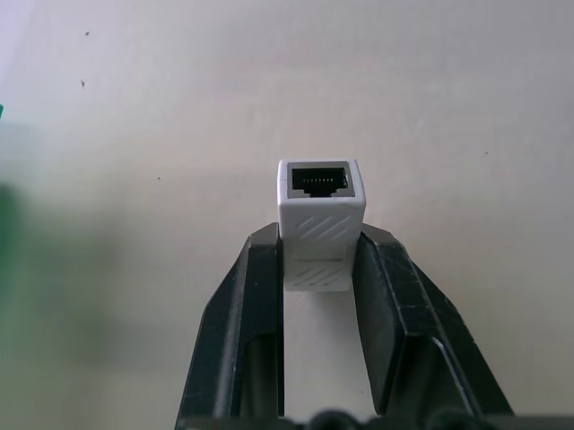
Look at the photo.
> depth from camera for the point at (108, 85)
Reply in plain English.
It's roughly 15.6 cm from the lens.
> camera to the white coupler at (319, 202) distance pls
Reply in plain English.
8.0 cm from the camera.
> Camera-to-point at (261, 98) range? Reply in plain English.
It's roughly 14.2 cm from the lens.
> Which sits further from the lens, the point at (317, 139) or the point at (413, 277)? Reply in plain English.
Looks like the point at (317, 139).
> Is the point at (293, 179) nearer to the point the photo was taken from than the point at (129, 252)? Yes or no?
Yes
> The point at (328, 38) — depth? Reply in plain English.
The point at (328, 38) sits about 14.9 cm away.
